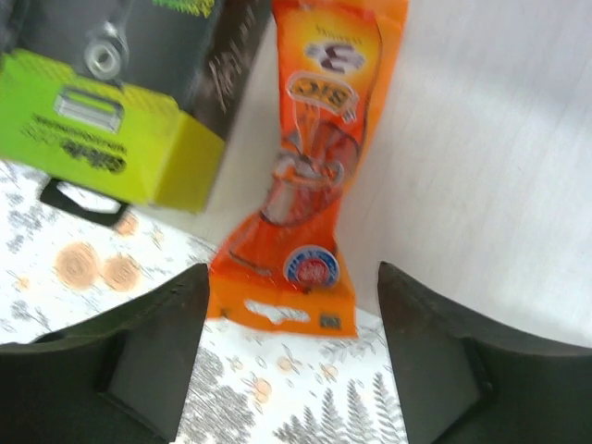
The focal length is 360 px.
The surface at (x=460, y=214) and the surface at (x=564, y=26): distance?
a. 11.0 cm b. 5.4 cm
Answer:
a.
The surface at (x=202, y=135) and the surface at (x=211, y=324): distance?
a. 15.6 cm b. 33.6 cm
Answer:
a.
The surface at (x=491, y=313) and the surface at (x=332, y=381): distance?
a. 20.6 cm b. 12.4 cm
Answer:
b.
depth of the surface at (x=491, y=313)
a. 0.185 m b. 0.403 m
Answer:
a.
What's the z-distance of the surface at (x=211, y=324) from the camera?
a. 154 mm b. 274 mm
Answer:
b.
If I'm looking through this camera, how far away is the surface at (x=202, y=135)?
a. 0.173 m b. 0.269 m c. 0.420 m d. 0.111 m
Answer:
a.
